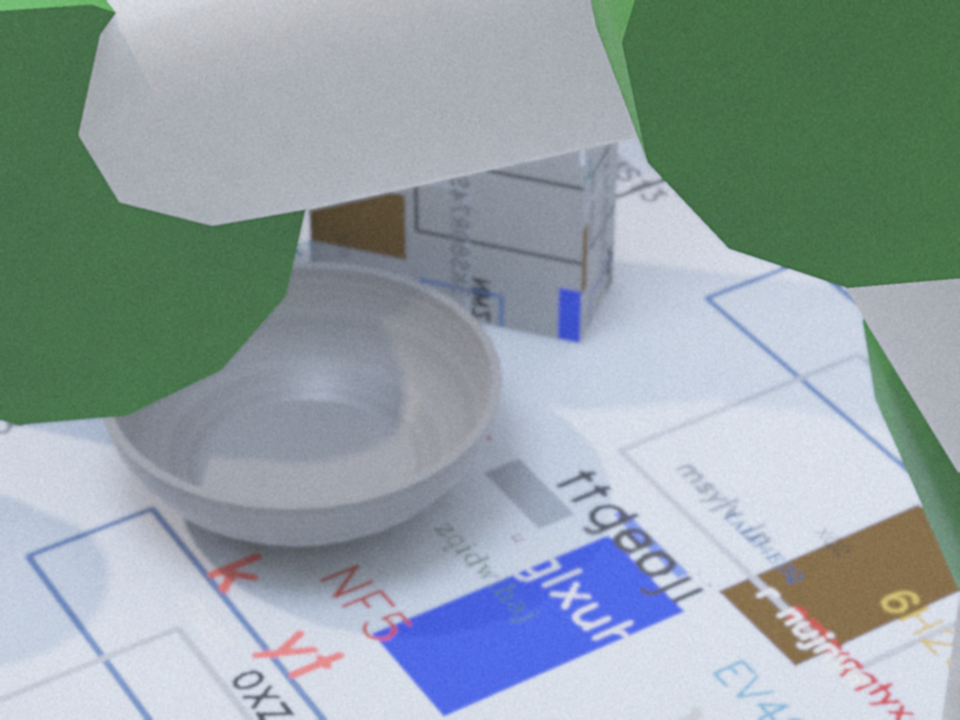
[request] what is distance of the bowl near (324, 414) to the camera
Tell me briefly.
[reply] The camera is 83.3 cm from the bowl near (324, 414).
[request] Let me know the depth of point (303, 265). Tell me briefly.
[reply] Somewhere near 83.9 cm.
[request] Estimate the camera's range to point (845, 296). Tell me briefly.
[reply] Point (845, 296) sits about 88.9 cm away.
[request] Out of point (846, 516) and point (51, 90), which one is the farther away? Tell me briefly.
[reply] point (846, 516)
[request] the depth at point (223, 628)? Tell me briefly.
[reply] Close to 76.4 cm.
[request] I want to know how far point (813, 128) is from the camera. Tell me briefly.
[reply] 39.0 cm or so.
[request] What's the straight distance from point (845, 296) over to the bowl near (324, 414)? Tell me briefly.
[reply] About 17.8 cm.
